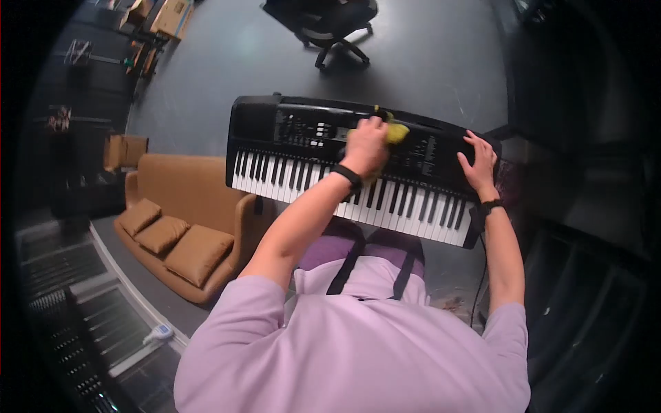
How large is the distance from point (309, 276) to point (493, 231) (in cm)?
48.8

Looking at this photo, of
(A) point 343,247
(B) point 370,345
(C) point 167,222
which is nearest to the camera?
(B) point 370,345

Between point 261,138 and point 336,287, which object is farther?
point 261,138

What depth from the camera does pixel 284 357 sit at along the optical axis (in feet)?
0.586

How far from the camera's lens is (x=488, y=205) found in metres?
0.426

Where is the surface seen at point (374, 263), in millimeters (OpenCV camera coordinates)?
(103, 162, 547)

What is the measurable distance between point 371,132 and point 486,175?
325 mm

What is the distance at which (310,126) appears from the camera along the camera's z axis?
0.599 metres

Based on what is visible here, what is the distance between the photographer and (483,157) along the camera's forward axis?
1.492ft

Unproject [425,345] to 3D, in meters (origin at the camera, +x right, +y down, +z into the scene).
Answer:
(0.132, 0.209, 0.239)

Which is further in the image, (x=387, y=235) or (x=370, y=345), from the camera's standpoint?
(x=387, y=235)

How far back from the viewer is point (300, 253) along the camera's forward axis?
39.3 cm

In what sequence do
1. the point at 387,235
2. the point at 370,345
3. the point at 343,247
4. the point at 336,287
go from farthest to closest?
the point at 387,235 → the point at 343,247 → the point at 336,287 → the point at 370,345

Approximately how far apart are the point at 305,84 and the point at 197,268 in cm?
158.7

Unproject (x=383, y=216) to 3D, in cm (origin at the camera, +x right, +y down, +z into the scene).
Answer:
(14.2, 3.8, 62.4)

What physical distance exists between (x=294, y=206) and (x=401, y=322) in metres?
0.280

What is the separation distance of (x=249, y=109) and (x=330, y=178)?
0.465 m

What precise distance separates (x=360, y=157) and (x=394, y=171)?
0.551 ft

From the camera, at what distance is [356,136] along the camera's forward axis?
486mm

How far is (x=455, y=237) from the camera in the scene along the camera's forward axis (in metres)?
0.582

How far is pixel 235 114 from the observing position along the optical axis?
0.662 metres

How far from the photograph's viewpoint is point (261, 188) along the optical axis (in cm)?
71.1
